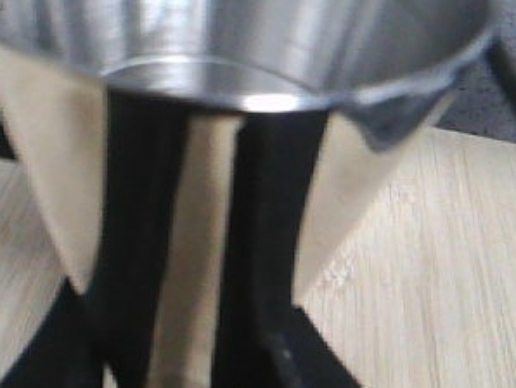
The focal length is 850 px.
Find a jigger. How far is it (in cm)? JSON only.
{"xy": [219, 38], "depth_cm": 12.1}
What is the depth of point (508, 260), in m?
0.258
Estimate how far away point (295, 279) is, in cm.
8.8
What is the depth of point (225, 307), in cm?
8.6
